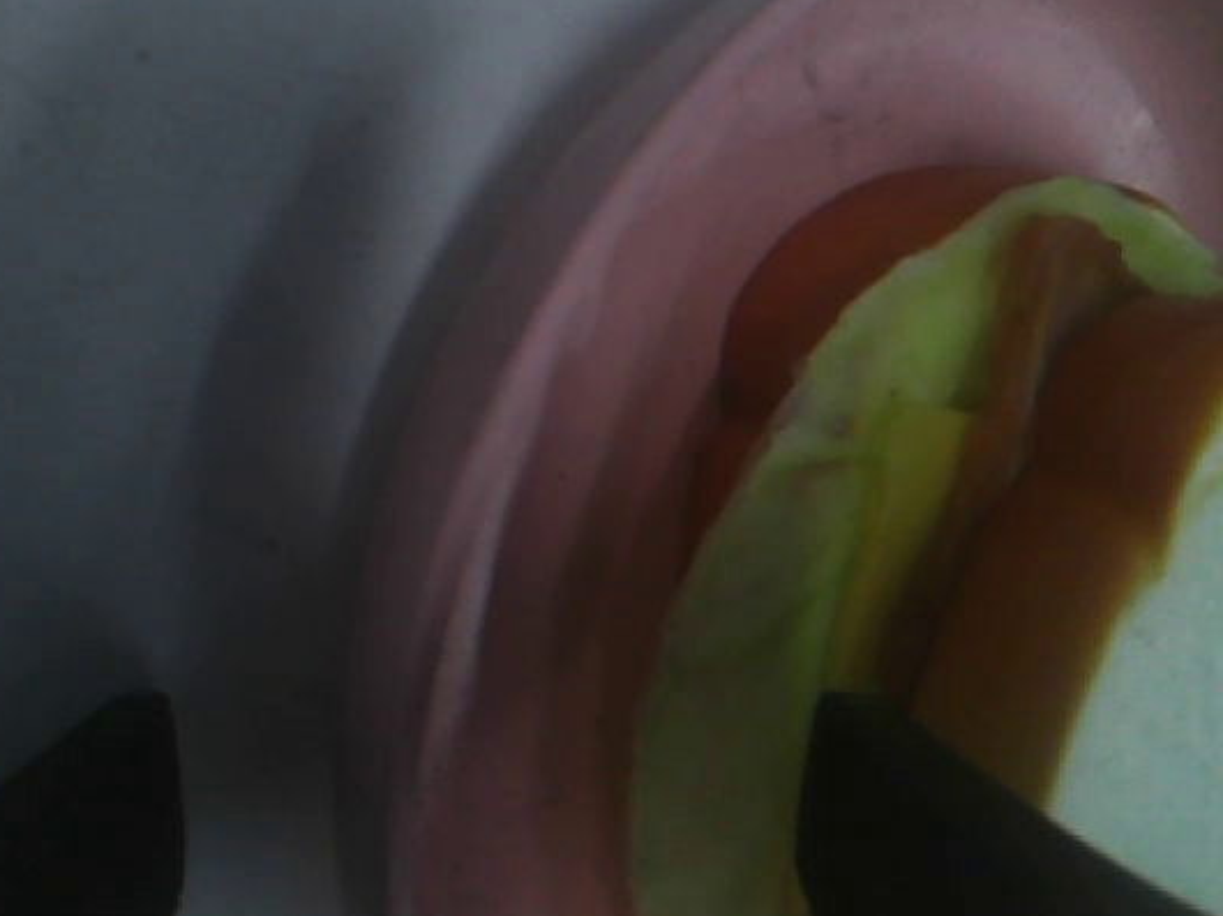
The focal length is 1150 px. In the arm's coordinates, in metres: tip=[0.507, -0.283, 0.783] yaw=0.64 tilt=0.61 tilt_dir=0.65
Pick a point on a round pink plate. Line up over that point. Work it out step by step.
Round pink plate: at (531, 550)
Spot straight below the gripper: (384, 698)
Gap right in the image ≈ 0.022 m
Gap up in the image ≈ 0.013 m
Image right, in the arm's axes = (cos(yaw), sin(yaw)) = (cos(0.64), sin(0.64)) = (0.802, 0.597)
Image up, in the arm's axes = (-sin(yaw), cos(yaw)) = (-0.597, 0.802)
Move = gap right × image right + gap up × image up = 0.022 × (0.802, 0.597) + 0.013 × (-0.597, 0.802) = (0.010, 0.024) m
Goal = tip + move = (0.507, -0.283) + (0.010, 0.024) = (0.517, -0.259) m
Distance to move = √(0.010² + 0.024²) = 0.026 m
Already lined up (within 0.02 m)? 0.026 ≥ 0.02, so no
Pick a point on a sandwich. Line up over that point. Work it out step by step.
Sandwich: at (831, 573)
Spot straight below the gripper: (384, 698)
Gap right in the image ≈ 0.051 m
Gap up in the image ≈ 0.012 m
Image right, in the arm's axes = (cos(yaw), sin(yaw)) = (cos(0.64), sin(0.64)) = (0.802, 0.597)
Image up, in the arm's axes = (-sin(yaw), cos(yaw)) = (-0.597, 0.802)
Move = gap right × image right + gap up × image up = 0.051 × (0.802, 0.597) + 0.012 × (-0.597, 0.802) = (0.034, 0.040) m
Goal = tip + move = (0.507, -0.283) + (0.034, 0.040) = (0.541, -0.243) m
Distance to move = √(0.034² + 0.040²) = 0.052 m
Already lined up (within 0.02 m)? 0.052 ≥ 0.02, so no
